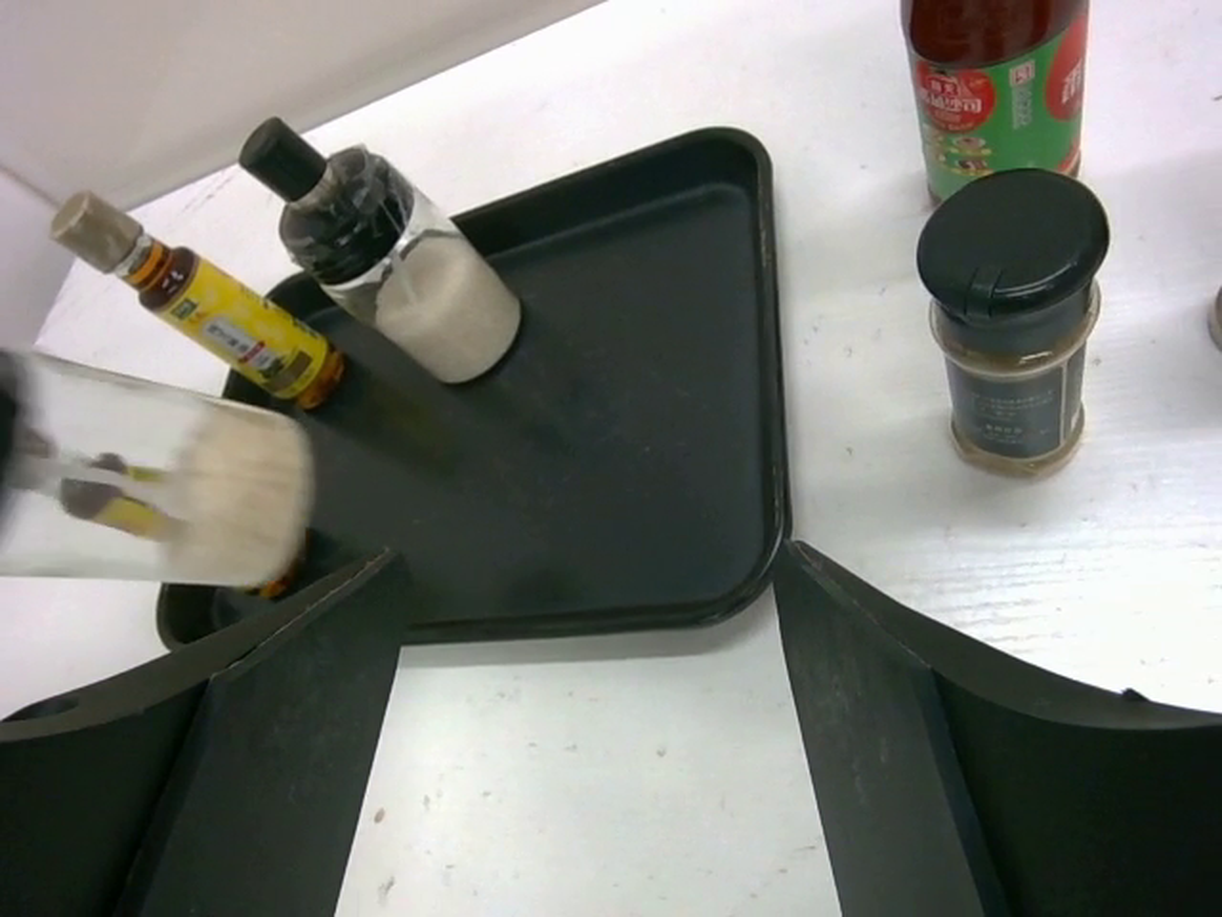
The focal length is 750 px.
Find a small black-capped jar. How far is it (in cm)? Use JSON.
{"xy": [1012, 249], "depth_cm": 17.4}
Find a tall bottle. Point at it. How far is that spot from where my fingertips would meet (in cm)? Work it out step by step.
Where the fingertips would meet: pixel (589, 562), depth ~ 14.9 cm
Tall bottle: pixel (999, 65), depth ~ 22.7 cm
Ahead = object depth - fingertip depth = 22.7 - 14.9 = 7.8 cm
Right of the fingertips ~ 12.3 cm
Down from the fingertips ~ -14.1 cm
Straight-line distance = sqrt(ahead**2 + right**2 + down**2) = sqrt(7.8**2 + 12.3**2 + (-14.1)**2) = 20.3 cm
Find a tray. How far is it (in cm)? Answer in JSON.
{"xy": [592, 488], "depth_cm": 33.0}
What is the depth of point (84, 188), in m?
0.759
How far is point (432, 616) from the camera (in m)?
0.341
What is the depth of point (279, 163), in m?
0.293
